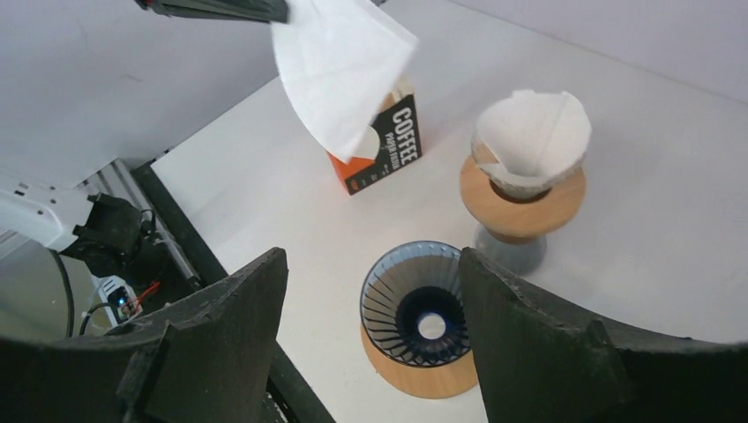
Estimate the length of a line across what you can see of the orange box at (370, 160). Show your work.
True size ≈ 15.0 cm
Endpoints: (346, 187), (415, 111)
Apparent size = √((415 − 346)² + (187 − 111)²) = 103 px
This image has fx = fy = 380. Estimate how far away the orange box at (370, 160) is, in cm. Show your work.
Depth = focal length × true size ÷ apparent size = 380 × 15.0 ÷ 103 = 55.3 cm
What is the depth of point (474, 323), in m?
0.12
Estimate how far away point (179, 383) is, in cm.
6.7
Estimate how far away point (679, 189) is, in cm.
49.2
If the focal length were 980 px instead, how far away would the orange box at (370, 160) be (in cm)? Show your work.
Depth = focal length × true size ÷ apparent size = 980 × 15.0 ÷ 103 = 142.7 cm
